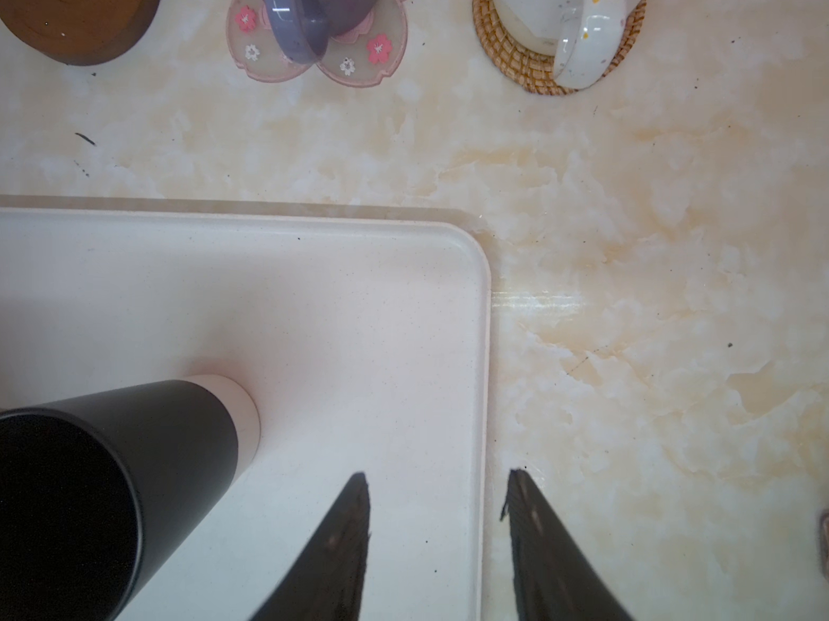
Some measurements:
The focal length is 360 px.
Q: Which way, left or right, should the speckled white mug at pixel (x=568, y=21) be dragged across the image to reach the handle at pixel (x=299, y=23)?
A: Left.
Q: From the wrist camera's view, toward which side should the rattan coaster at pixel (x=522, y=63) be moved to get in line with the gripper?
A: Left.
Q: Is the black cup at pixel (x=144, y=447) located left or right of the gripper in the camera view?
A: Left.
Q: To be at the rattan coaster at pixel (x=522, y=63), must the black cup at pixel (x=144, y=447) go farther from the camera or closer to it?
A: Farther.
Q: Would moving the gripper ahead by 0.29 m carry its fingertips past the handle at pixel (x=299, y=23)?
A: Yes.
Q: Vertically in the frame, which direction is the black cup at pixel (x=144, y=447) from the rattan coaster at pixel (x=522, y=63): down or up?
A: Down.
